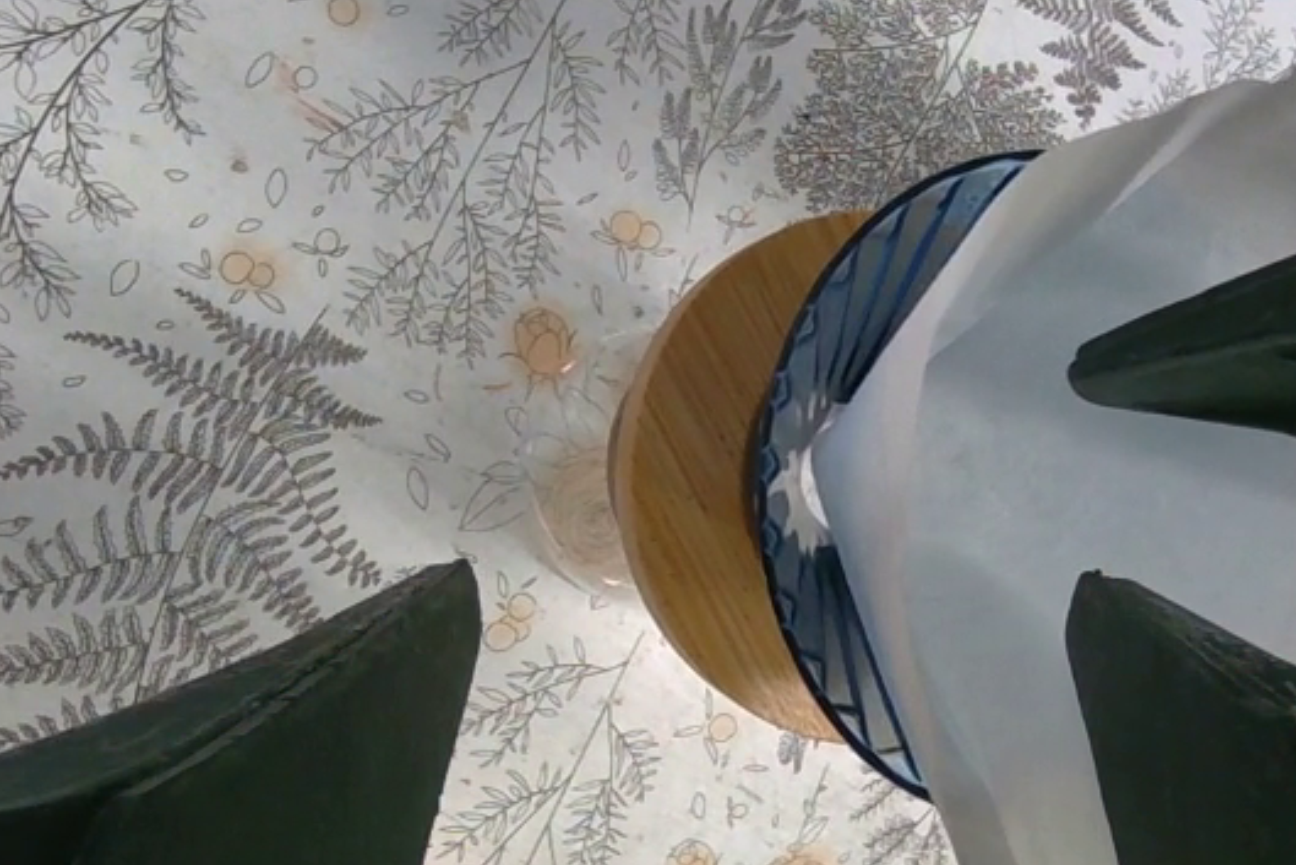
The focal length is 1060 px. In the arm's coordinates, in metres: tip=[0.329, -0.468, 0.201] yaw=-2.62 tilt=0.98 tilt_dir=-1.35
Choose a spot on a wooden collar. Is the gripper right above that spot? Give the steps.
Wooden collar: pixel (701, 483)
Where the gripper would land: (688, 584)
Gap right in the image ~ 0.001 m
Gap up in the image ~ 0.018 m
Image right, in the arm's axes = (cos(yaw), sin(yaw)) = (cos(-2.62), sin(-2.62)) = (-0.867, -0.498)
Image up, in the arm's axes = (-sin(yaw), cos(yaw)) = (0.498, -0.867)
Move = gap right * image right + gap up * image up = 0.001 * (-0.867, -0.498) + 0.018 * (0.498, -0.867) = (0.008, -0.016) m
New position = tip + move = (0.329, -0.468) + (0.008, -0.016) = (0.337, -0.484) m
Length of the move = sqrt(0.008**2 + (-0.016)**2) = 0.018 m
Lined up (within 0.02 m)? 0.018 < 0.02, so yes
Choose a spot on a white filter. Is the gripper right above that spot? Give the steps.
White filter: pixel (971, 508)
Where the gripper would land: (688, 584)
Gap right in the image ~ 0.023 m
Gap up in the image ~ 0.013 m
Image right, in the arm's axes = (cos(yaw), sin(yaw)) = (cos(-2.62), sin(-2.62)) = (-0.867, -0.498)
Image up, in the arm's axes = (-sin(yaw), cos(yaw)) = (0.498, -0.867)
Move = gap right * image right + gap up * image up = 0.023 * (-0.867, -0.498) + 0.013 * (0.498, -0.867) = (-0.013, -0.023) m
New position = tip + move = (0.329, -0.468) + (-0.013, -0.023) = (0.316, -0.491) m
Length of the move = sqrt((-0.013)**2 + (-0.023)**2) = 0.026 m
Lined up (within 0.02 m)? 0.026 >= 0.02, so no
